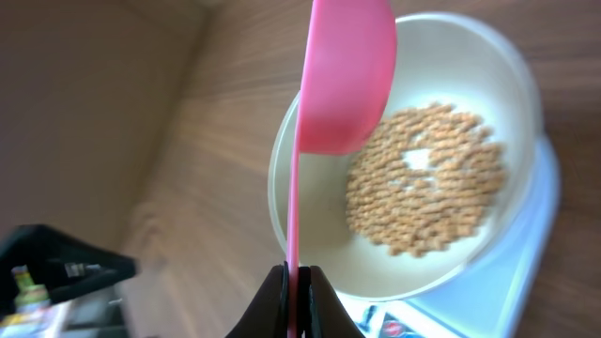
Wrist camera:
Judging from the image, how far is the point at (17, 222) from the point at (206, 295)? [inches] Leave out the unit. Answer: 23.3
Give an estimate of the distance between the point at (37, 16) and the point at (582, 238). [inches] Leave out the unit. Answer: 38.1
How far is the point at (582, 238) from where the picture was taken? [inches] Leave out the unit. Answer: 6.8
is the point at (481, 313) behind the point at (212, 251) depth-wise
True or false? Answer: false
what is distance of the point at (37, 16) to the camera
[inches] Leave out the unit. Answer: 26.3
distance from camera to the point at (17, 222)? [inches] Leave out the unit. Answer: 28.1
